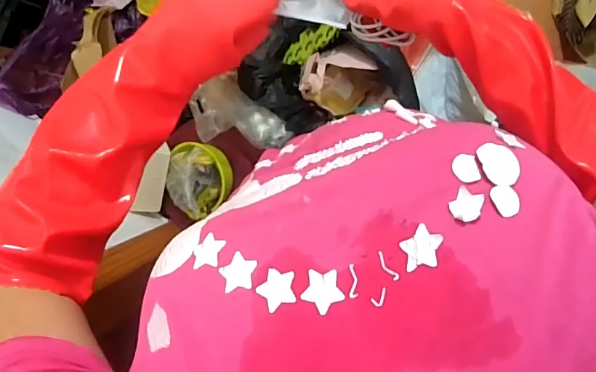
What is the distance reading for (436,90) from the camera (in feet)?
4.33

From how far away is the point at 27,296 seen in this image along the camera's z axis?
27.5cm

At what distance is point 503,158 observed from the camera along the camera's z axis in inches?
8.98

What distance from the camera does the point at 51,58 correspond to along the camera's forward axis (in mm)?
1560

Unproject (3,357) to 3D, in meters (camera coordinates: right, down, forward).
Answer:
(-0.188, 0.121, 0.235)

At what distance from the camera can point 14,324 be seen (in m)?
0.26

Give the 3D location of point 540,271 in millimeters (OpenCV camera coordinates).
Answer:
(117, 43, 189)

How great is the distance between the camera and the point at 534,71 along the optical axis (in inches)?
13.77

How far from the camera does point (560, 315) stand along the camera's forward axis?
17.2cm

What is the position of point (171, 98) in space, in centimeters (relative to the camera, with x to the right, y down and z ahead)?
(-10.4, -7.2, 35.6)

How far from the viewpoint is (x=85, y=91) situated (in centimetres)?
33.4

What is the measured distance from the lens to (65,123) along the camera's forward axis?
1.085ft
